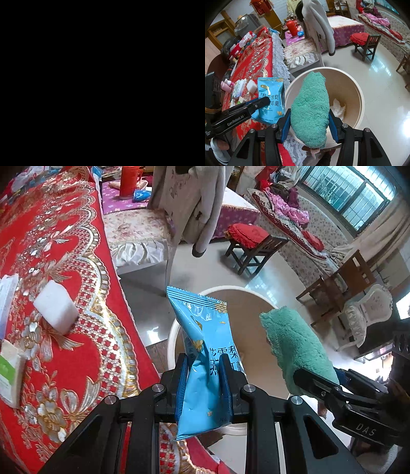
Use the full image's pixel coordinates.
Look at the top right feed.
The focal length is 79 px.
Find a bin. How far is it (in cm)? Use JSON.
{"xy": [360, 92], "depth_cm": 19.4}
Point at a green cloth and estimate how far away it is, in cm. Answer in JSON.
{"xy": [311, 106], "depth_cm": 9.6}
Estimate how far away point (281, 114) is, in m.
0.160
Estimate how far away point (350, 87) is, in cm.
24.7
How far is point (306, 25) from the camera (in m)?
0.637
